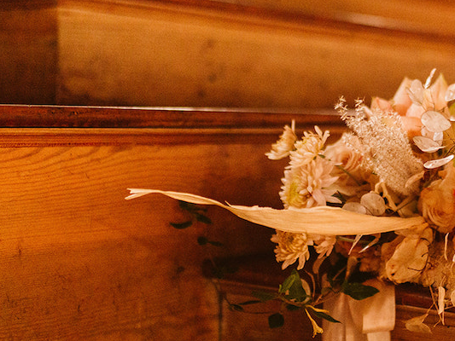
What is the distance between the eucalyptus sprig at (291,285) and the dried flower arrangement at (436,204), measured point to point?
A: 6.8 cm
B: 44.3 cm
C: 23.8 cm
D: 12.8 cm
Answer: D
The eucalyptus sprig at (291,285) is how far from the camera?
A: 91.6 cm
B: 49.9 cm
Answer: A
